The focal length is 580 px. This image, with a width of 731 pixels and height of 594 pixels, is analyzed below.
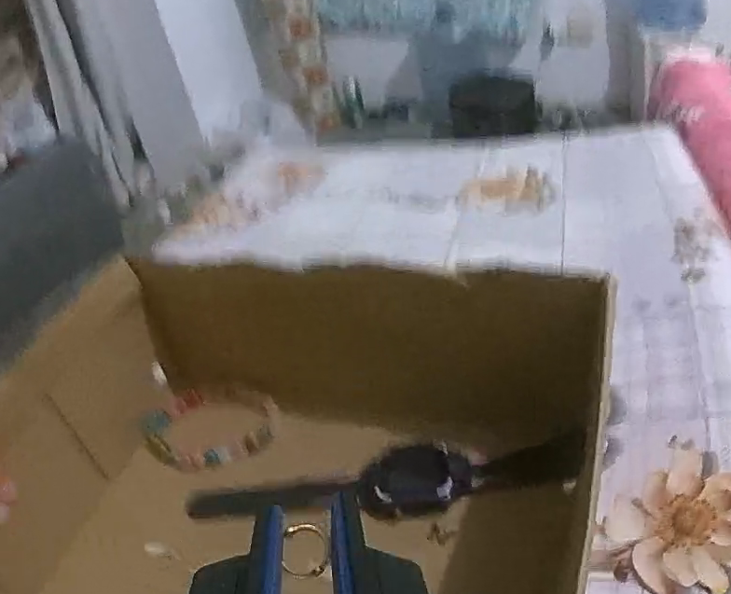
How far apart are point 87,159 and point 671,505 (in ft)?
5.698

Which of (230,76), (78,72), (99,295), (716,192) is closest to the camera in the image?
(99,295)

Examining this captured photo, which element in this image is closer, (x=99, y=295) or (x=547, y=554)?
(x=547, y=554)

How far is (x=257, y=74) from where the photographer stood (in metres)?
2.170

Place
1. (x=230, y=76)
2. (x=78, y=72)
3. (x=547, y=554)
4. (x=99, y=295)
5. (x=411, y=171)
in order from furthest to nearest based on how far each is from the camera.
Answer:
(x=230, y=76), (x=78, y=72), (x=411, y=171), (x=99, y=295), (x=547, y=554)

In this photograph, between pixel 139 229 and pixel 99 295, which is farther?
pixel 139 229

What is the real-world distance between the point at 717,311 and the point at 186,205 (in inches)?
68.18

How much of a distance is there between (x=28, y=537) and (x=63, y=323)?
13.4cm

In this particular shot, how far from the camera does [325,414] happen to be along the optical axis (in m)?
0.361

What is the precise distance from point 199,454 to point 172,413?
0.054 metres

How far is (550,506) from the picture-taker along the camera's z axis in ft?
0.914

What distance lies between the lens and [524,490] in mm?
290

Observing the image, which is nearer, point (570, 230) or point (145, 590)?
point (145, 590)

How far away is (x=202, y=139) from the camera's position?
1.883 metres

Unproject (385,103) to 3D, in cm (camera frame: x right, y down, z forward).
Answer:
(9.1, -77.2, 219.8)

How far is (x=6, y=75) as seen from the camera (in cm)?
165.8

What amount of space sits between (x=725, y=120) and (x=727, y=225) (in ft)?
0.619

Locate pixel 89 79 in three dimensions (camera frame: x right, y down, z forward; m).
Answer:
(-0.923, -0.786, 1.722)

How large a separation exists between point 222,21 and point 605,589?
2157 mm

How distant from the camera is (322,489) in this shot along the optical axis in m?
0.310

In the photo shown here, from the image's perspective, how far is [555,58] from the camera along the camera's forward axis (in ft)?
6.350

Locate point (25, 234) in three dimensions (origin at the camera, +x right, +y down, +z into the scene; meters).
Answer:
(-0.975, -0.211, 1.451)

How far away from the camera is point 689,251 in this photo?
0.408m
